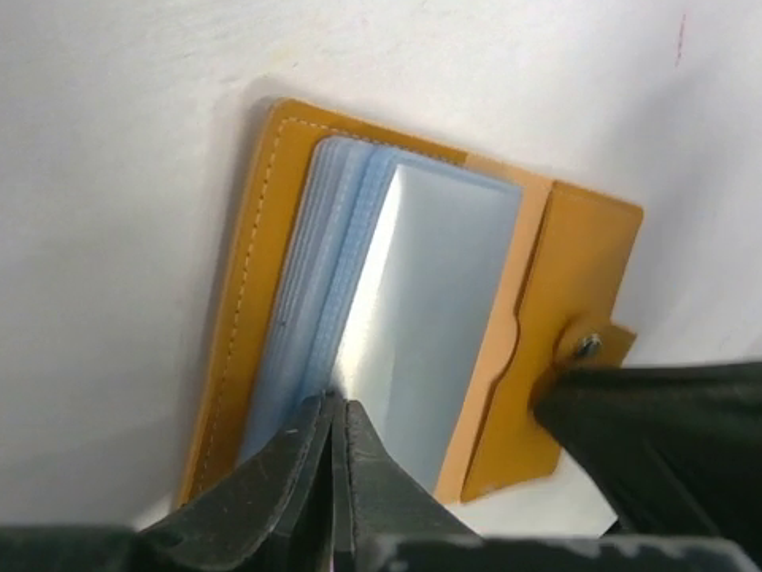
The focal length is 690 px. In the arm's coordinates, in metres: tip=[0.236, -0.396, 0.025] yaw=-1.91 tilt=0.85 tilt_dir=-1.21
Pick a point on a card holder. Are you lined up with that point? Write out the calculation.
Card holder: pixel (561, 274)
Where the gripper would land, going straight down: (288, 381)
Error right in the image ≈ 0.099 m
Error up in the image ≈ 0.008 m
Image right, in the arm's axes = (cos(yaw), sin(yaw)) = (cos(-1.91), sin(-1.91)) = (-0.333, -0.943)
Image up, in the arm's axes = (-sin(yaw), cos(yaw)) = (0.943, -0.333)
Move = error right × image right + error up × image up = 0.099 × (-0.333, -0.943) + 0.008 × (0.943, -0.333) = (-0.025, -0.096) m
Goal = tip + move = (0.236, -0.396) + (-0.025, -0.096) = (0.211, -0.492) m
Length of the move = √((-0.025)² + (-0.096)²) = 0.099 m
Lined up (within 0.02 m)? 0.099 ≥ 0.02, so no
